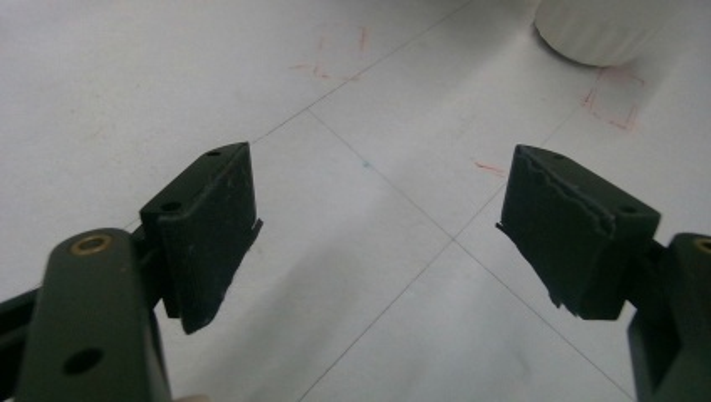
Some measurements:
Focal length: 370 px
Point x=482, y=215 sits 0.158 meters from the camera.
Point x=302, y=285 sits 0.138 meters from the camera.
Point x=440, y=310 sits 0.137 meters from the camera.
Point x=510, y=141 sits 0.179 meters from the camera.
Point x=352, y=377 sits 0.124 meters from the camera.
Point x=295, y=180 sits 0.159 meters from the camera.
